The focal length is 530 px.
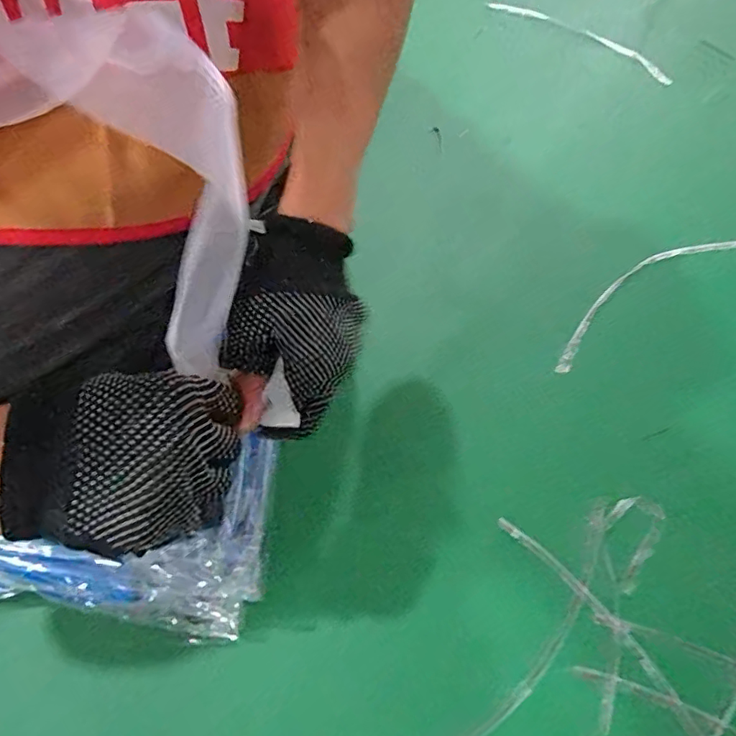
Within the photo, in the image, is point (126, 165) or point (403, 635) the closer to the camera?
point (126, 165)

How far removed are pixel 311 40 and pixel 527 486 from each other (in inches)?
15.29

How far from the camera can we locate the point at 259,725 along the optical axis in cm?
41.7

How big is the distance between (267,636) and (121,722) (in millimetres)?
119

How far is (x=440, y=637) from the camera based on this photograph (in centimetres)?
43.6

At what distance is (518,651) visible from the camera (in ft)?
1.387

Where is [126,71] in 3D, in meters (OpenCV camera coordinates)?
(-0.114, -0.140, 0.248)

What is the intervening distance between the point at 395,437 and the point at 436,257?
0.856 ft

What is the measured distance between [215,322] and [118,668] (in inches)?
12.77

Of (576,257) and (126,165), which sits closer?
(126,165)

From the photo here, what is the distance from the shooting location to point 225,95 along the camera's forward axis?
23.5cm

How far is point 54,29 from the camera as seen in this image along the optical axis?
24.1 centimetres

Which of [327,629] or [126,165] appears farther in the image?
[327,629]

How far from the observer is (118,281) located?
279 mm

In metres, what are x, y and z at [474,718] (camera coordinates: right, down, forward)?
(0.081, 0.265, 0.407)

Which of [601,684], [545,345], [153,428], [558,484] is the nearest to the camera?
[153,428]

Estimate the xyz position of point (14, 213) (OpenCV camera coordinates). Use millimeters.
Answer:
(-165, -72, 249)

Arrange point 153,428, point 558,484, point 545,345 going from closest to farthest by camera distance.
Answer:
point 153,428 → point 558,484 → point 545,345

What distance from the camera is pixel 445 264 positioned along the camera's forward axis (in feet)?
2.125

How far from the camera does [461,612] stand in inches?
17.33

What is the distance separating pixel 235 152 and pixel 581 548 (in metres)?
0.409

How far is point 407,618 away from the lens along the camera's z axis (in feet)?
1.463

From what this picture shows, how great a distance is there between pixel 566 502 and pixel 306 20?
0.420 meters
